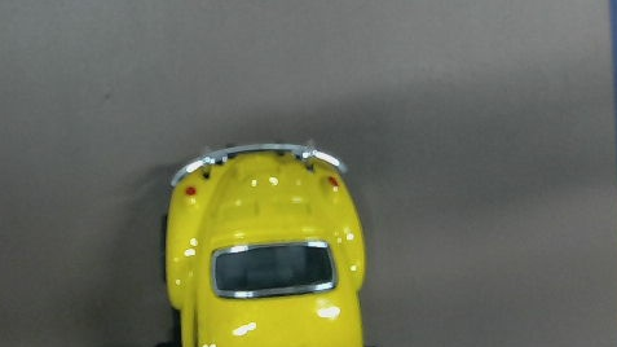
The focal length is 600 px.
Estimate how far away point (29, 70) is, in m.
0.157
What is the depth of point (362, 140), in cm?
16.8
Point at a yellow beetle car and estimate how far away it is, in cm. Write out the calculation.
Pixel: (264, 241)
Edge pixels: (178, 310), (359, 309)
Apparent size = √((359 − 178)² + (310 − 309)²) = 181 px
Actual size ≈ 4.0 cm
Distance = focal length × actual size ÷ apparent size = 600 × 4.0 ÷ 181 = 13.3 cm
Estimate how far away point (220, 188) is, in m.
0.138
